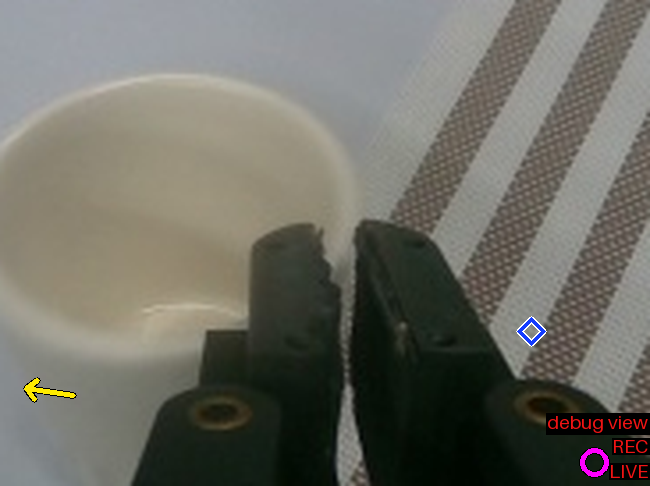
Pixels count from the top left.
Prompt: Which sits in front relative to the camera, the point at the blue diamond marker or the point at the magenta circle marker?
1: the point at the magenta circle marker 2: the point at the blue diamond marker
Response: 1

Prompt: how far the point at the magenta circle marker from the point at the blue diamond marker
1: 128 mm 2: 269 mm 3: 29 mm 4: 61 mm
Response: 1

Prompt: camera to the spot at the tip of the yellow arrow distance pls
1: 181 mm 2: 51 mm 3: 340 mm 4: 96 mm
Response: 1

